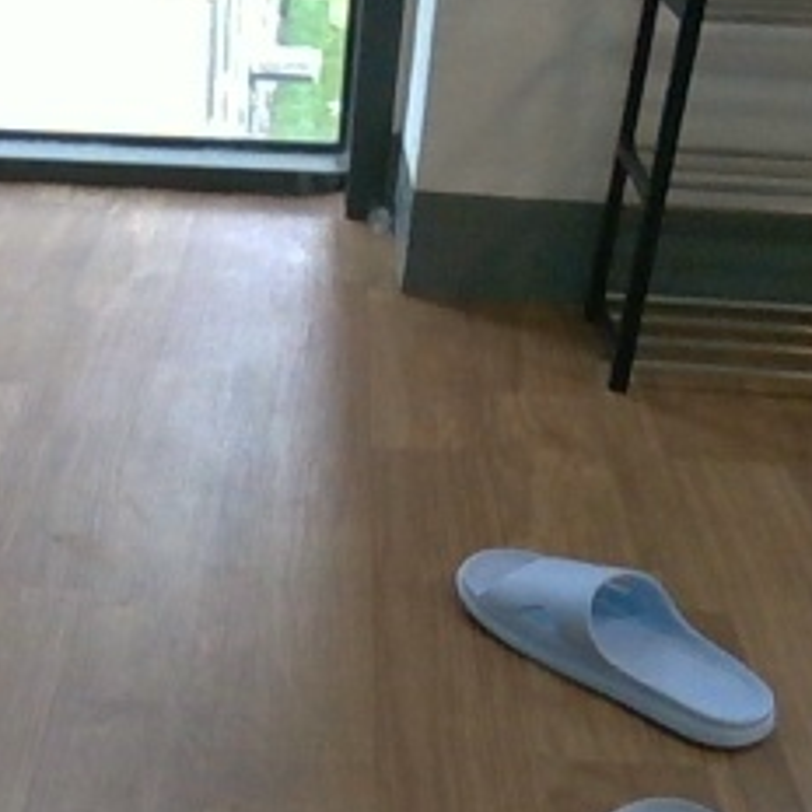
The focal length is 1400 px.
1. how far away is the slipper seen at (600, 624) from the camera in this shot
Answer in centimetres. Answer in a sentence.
Along the camera's viewing axis, the slipper seen at (600, 624) is 91.9 centimetres out.
